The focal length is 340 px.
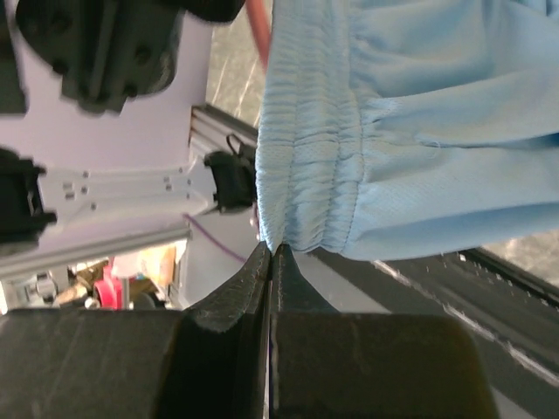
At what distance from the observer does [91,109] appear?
0.150 m

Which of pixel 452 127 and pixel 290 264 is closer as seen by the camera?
pixel 290 264

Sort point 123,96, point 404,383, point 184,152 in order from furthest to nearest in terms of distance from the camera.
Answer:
point 184,152
point 123,96
point 404,383

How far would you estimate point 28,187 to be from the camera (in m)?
0.312

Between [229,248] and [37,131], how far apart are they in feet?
1.304

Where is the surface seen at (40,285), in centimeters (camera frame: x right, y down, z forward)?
(-64.0, 20.1, 88.2)

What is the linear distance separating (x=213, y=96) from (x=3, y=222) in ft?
1.557

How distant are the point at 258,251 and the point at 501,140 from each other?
0.184 metres

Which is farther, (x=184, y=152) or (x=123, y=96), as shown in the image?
(x=184, y=152)

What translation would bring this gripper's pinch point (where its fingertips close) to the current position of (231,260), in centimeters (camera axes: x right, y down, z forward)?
(-11.1, 9.2, 57.2)

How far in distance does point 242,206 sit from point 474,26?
347 mm

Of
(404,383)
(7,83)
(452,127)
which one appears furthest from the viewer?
(452,127)

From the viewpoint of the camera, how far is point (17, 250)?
0.312m

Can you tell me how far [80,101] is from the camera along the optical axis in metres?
0.149

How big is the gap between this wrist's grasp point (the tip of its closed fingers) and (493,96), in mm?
191

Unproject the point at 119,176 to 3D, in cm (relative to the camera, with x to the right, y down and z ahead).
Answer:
(-18.3, -3.4, 37.4)

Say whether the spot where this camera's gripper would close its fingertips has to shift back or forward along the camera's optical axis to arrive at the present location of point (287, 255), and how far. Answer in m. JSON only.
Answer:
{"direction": "back", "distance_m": 0.025}

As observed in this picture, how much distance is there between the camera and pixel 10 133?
53.9cm

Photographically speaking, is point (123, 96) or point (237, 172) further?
point (237, 172)

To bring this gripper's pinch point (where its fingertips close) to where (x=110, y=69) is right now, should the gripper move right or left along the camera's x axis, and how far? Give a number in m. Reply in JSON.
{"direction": "left", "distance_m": 0.063}

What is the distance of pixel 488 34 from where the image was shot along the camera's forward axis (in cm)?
25.9

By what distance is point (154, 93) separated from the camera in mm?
154

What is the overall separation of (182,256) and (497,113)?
81.6cm

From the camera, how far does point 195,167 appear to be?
1.468ft

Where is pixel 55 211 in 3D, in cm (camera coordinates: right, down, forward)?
(-21.8, 0.4, 32.0)

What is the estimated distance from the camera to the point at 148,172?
39.9cm

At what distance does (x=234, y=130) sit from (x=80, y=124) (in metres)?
0.276
